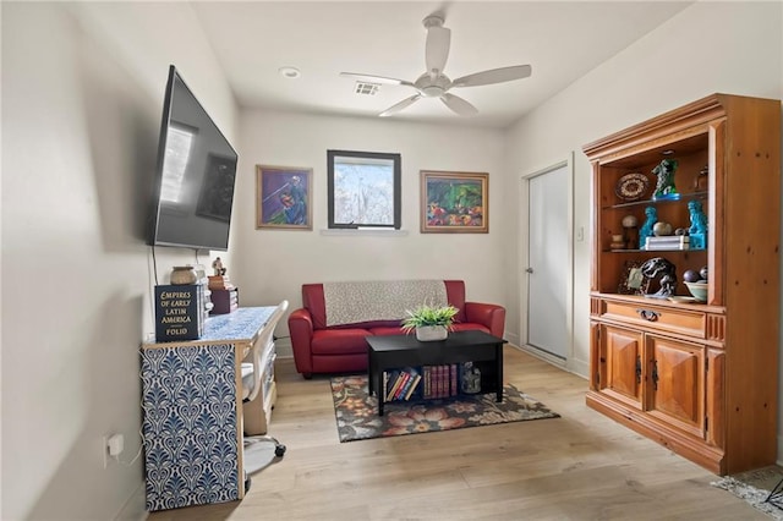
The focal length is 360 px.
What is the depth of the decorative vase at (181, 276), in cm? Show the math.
Endpoints: (169, 275), (197, 275)
True span ≈ 13.0 cm
Apparent span = 197 - 169 = 28 px
Distance = focal length · true span / apparent span = 360 · 13.0 / 28 = 167.1 cm
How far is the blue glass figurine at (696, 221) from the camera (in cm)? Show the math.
Endpoints: (697, 200), (698, 249)
True span ≈ 29.4 cm
Apparent span = √((698 - 697)² + (249 - 200)²) = 49 px
Distance = focal length · true span / apparent span = 360 · 29.4 / 49 = 216.0 cm
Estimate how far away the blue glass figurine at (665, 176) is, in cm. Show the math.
Endpoints: (664, 158), (665, 198)
True span ≈ 26.1 cm
Apparent span = √((665 - 664)² + (198 - 158)²) = 40 px
Distance = focal length · true span / apparent span = 360 · 26.1 / 40 = 234.9 cm
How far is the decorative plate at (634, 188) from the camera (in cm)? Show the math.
Endpoints: (615, 186), (649, 186)
True span ≈ 24.7 cm
Apparent span = 649 - 615 = 34 px
Distance = focal length · true span / apparent span = 360 · 24.7 / 34 = 261.5 cm
